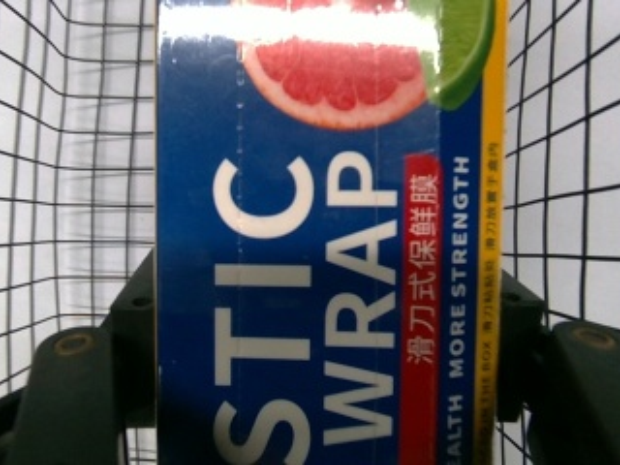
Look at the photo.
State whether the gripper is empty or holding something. Holding something
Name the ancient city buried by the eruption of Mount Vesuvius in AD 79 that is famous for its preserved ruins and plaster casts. Pompeii
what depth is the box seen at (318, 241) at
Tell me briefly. From the lens, the box seen at (318, 241) is about 0.057 metres away.
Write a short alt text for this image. Blue plastic wrap box held by a gripper
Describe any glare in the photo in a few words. Bright glare across the top
